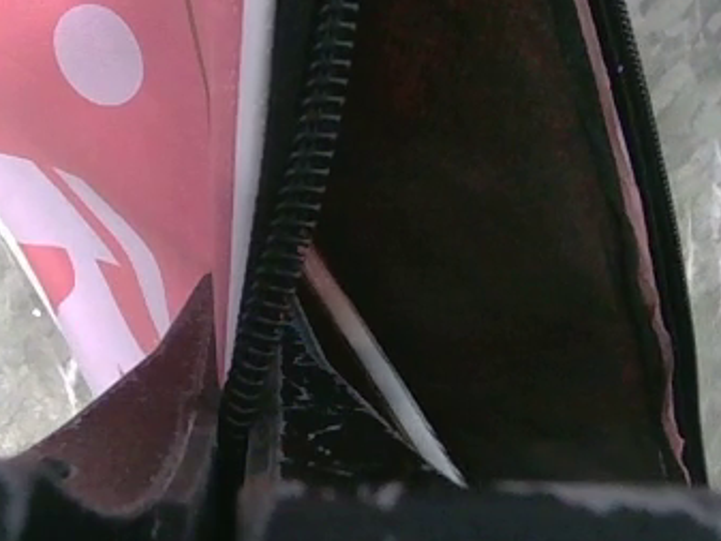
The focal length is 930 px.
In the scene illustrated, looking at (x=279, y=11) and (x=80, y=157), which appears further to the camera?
(x=80, y=157)

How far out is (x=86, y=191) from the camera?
240mm

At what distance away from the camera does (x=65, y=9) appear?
20.9 cm

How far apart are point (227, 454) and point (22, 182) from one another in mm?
186

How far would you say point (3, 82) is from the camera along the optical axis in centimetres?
22.8

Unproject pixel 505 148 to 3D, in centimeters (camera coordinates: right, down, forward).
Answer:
(2.4, -2.1, 15.5)

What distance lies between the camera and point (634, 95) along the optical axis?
147mm

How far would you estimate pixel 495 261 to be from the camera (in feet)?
0.570

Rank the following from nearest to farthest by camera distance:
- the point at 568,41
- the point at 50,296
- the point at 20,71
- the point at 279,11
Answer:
the point at 279,11
the point at 568,41
the point at 20,71
the point at 50,296

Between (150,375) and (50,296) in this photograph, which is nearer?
(150,375)

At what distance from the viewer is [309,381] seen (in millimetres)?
101

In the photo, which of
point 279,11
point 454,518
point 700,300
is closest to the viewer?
point 454,518

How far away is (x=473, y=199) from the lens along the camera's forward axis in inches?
6.48

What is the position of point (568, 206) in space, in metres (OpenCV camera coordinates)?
(0.035, -0.011, 0.162)

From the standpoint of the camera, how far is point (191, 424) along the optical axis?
89mm

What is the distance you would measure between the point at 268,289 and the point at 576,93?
0.069 meters

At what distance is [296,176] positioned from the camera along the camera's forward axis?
0.322 feet

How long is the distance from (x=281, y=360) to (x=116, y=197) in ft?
0.474

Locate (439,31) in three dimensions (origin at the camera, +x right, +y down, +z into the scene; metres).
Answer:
(0.012, -0.037, 0.141)

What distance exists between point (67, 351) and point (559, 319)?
0.176 m

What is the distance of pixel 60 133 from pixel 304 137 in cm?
15.2

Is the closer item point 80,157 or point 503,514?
point 503,514

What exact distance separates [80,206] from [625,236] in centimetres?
14.6
